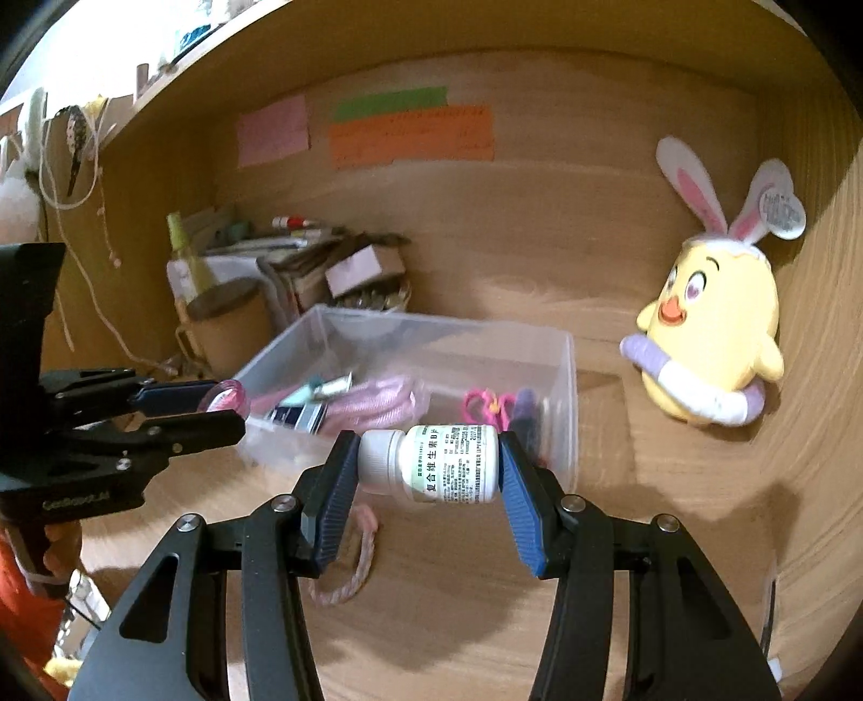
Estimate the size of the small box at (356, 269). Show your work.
True span ≈ 9.5 cm
Opposite edges: (326, 280), (399, 254)
Apparent span = √((399 - 326)² + (280 - 254)²) = 77 px
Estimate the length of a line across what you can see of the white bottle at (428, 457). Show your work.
True span ≈ 2.7 cm
Opposite edges: (428, 425), (428, 502)
Apparent span = 502 - 425 = 77 px
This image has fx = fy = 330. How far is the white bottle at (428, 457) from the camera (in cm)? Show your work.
Depth = focal length × true span / apparent span = 330 × 2.7 / 77 = 11.6 cm
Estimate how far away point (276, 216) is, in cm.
44.0
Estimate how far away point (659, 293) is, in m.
0.319
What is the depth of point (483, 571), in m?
0.183
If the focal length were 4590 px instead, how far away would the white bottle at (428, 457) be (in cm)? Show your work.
Depth = focal length × true span / apparent span = 4590 × 2.7 / 77 = 160.9 cm
